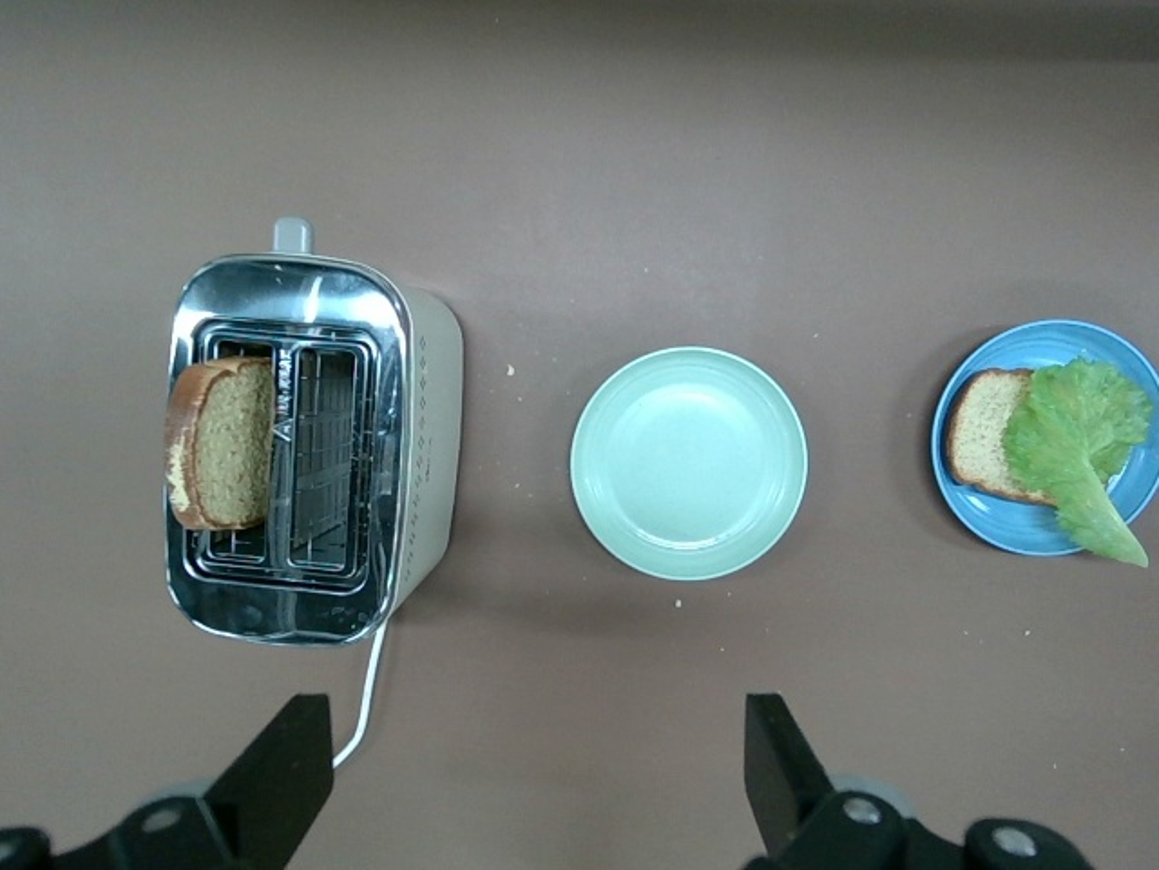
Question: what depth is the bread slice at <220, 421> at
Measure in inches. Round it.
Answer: That's 16 in.

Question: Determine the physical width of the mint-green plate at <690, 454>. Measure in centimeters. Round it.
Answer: Close to 20 cm.

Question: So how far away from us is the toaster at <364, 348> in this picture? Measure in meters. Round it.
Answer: It's about 0.43 m away.

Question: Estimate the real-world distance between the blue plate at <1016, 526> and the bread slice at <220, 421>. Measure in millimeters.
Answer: My estimate is 623 mm.

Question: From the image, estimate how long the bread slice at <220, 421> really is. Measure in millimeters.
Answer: Roughly 101 mm.

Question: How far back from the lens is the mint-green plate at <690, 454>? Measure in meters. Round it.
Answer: I'd say 0.61 m.

